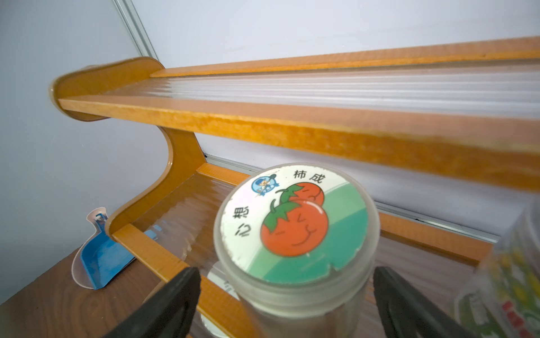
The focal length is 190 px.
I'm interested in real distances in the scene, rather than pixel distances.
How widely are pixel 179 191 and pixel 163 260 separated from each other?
102mm

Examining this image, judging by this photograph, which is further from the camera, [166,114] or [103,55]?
[103,55]

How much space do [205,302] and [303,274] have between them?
0.393ft

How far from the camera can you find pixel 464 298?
119 millimetres

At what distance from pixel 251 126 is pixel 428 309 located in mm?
90

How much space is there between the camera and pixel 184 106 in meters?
0.107

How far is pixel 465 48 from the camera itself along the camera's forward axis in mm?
103

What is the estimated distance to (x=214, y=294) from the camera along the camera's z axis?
159 mm

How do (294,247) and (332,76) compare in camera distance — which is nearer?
(294,247)

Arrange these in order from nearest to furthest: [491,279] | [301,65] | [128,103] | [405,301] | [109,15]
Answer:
[405,301], [491,279], [128,103], [301,65], [109,15]

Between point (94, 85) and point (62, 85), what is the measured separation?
0.076 ft

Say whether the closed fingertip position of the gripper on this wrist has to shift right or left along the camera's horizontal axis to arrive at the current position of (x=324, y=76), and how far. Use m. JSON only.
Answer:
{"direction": "right", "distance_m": 0.031}

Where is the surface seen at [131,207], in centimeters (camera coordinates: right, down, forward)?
(-18.3, 4.3, 23.6)

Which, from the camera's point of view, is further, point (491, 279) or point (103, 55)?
point (103, 55)

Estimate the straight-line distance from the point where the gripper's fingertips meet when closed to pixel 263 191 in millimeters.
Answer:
47

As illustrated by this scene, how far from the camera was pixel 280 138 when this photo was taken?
0.079 m

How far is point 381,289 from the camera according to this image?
0.086 metres

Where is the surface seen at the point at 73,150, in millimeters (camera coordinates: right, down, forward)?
(-478, -43, 441)

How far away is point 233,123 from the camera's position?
3.39 inches

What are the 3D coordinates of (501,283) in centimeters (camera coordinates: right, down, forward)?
(10.8, 5.1, 9.1)

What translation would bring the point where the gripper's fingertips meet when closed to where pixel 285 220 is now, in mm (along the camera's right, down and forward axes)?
(3, -26, 6)

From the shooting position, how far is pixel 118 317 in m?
0.307

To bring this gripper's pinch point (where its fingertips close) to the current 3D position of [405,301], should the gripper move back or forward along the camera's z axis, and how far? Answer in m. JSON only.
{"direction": "back", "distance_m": 0.024}

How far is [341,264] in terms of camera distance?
8.0 cm

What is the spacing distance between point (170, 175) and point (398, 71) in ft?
0.923

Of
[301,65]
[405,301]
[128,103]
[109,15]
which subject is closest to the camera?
[405,301]

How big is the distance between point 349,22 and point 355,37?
0.068ft
